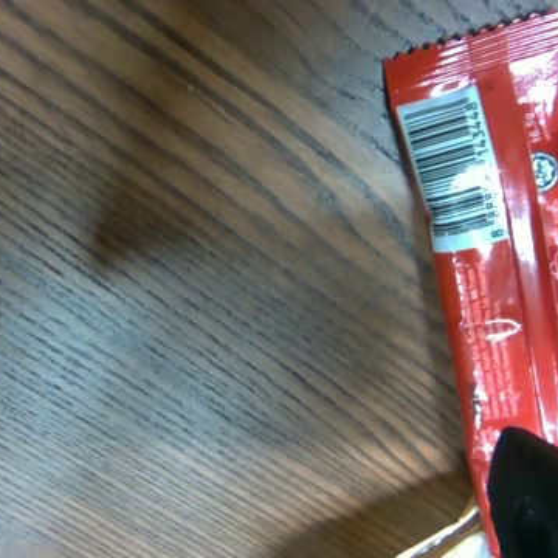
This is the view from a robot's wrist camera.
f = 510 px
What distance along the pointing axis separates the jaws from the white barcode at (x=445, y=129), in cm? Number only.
3.6
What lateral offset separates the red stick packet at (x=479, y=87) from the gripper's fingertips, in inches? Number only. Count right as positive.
2.1
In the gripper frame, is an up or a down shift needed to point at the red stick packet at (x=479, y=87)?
up
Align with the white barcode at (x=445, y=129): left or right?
right
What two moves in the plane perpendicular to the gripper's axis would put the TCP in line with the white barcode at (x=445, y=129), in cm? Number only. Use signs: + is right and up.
[4.9, 5.5]
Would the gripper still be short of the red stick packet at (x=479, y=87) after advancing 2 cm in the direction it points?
yes
